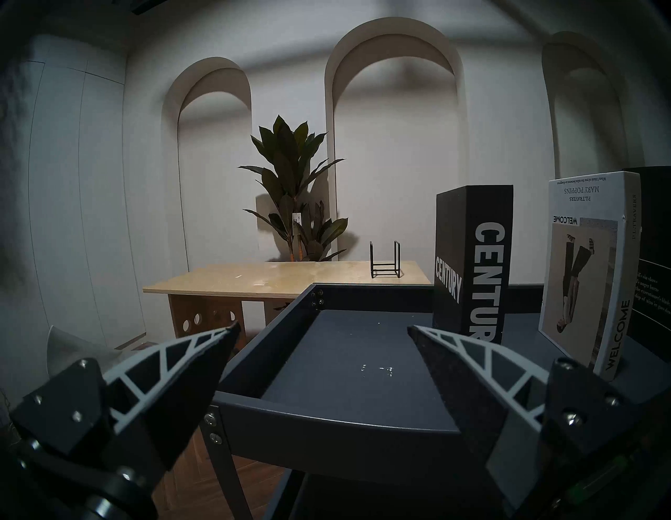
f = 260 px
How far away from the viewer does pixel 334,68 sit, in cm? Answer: ~150.3 centimeters
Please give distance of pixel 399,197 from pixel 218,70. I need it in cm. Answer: ~165.1 centimeters
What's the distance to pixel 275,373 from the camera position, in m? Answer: ~0.311 meters
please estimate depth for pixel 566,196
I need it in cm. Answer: ~29.3 centimeters
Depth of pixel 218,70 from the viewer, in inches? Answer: ~67.5 inches
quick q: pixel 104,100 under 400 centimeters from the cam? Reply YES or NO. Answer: YES
